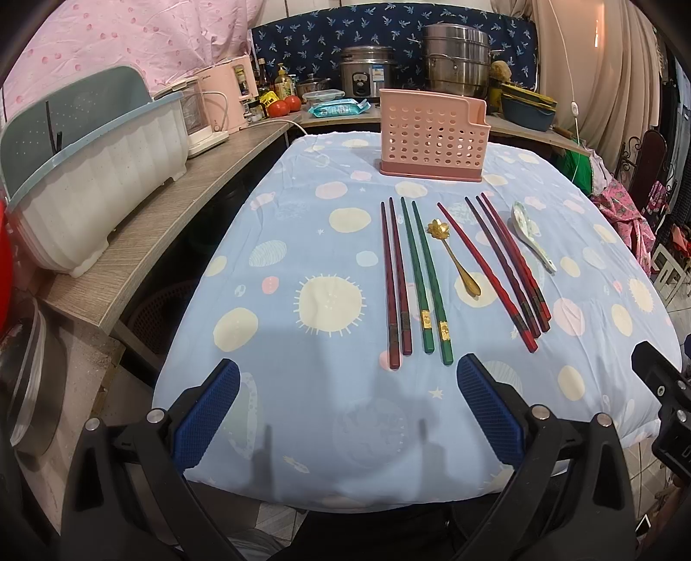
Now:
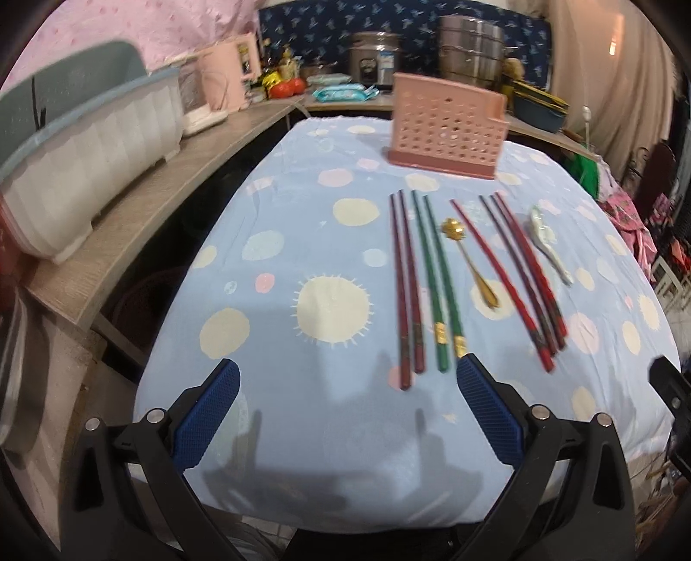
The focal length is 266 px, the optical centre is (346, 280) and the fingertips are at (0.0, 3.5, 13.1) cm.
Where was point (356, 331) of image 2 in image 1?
[351, 321]
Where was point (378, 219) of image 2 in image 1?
[369, 225]
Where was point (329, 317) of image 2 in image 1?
[327, 311]
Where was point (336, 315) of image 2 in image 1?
[333, 309]
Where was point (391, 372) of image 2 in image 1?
[382, 355]
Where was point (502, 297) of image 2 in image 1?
[485, 287]
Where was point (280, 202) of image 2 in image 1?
[281, 215]
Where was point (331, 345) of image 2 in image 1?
[329, 334]
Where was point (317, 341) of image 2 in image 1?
[317, 331]
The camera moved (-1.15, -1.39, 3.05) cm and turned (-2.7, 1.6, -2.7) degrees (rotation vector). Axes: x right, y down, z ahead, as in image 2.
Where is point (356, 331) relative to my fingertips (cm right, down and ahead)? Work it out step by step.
Same point in image 1: (351, 321)
Lens distortion: small
Corrected for the turn = (351, 321) rotated by (2.7, -1.6, 2.7) degrees = (342, 308)
Shift in y = 308 − 331 = -23 px
Pixels from centre = 308 − 280 = 28 px
Depth = (focal length × move down − pixels from centre × move ahead) / shift = (266 × (-1.39) − 28 × 3.05) / (-23) = (-369.74 − 85.4) / (-23) = -455.14 / (-23) = 19.8 cm
Right of the camera = (x − centre x) × depth / focal length = (356 − 346) × 19.8 / 266 = 0.7 cm
Down from the camera = (y − centre y) × depth / focal length = (331 − 280) × 19.8 / 266 = 3.8 cm
Offset = (right, down, depth) − fingertips = (0.7, 3.8, 19.8) − (0.0, 3.5, 13.1) = (0.7, 0.3, 6.7) cm
Between the fingers? no
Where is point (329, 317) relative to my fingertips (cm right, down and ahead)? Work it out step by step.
Same point in image 1: (327, 311)
Lens distortion: small
Corrected for the turn = (327, 311) rotated by (2.7, -1.6, 2.7) degrees = (318, 297)
Shift in y = 297 − 317 = -20 px
Pixels from centre = 297 − 280 = 17 px
Depth = (focal length × move down − pixels from centre × move ahead) / shift = (266 × (-1.39) − 17 × 3.05) / (-20) = (-369.74 − 51.85) / (-20) = -421.59 / (-20) = 21.1 cm
Right of the camera = (x − centre x) × depth / focal length = (329 − 346) × 21.1 / 266 = -1.3 cm
Down from the camera = (y − centre y) × depth / focal length = (317 − 280) × 21.1 / 266 = 2.9 cm
Offset = (right, down, depth) − fingertips = (-1.3, 2.9, 21.1) − (0.0, 3.5, 13.1) = (-1.3, -0.6, 8.0) cm
Between the fingers? no
